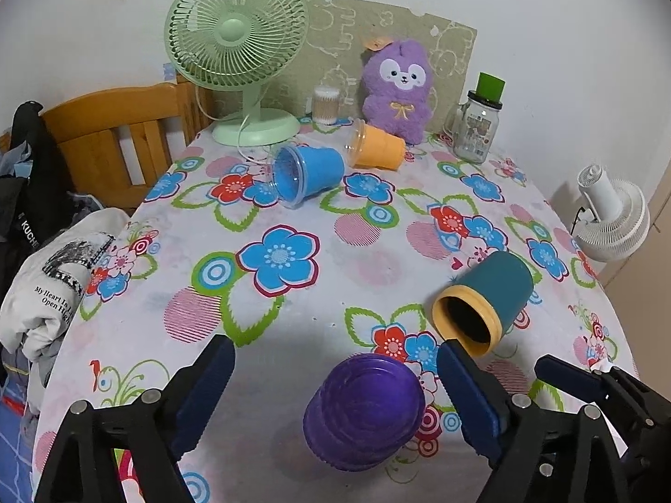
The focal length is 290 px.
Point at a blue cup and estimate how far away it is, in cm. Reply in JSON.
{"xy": [303, 172], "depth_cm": 30.8}
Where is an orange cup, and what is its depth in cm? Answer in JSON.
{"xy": [370, 147], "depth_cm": 39.1}
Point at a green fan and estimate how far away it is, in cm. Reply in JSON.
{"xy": [234, 28], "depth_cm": 27.3}
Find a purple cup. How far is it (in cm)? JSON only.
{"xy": [365, 410], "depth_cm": 12.1}
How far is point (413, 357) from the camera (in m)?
0.23
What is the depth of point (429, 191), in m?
0.41
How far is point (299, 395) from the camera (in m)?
0.20
